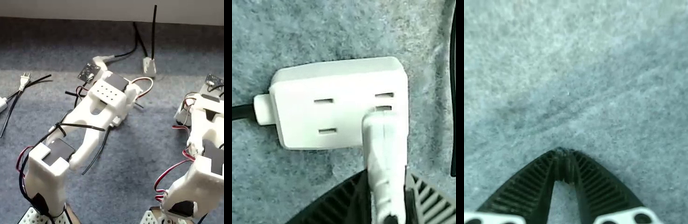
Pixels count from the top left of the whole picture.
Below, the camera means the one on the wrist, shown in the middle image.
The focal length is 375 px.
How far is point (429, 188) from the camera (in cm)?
11.6
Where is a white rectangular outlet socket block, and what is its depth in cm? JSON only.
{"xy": [326, 106], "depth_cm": 13.6}
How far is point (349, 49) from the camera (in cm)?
14.7
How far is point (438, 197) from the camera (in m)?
0.111
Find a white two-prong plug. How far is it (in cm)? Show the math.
Pixel: (382, 148)
Opposite edges: (377, 110), (392, 215)
Span in pixels = sqrt((392 - 377)**2 + (215 - 110)**2) = 106 px
Real span ~ 3.4 cm
Depth = focal length * real span / span in pixels = 375 * 3.4 / 106 = 12.0 cm
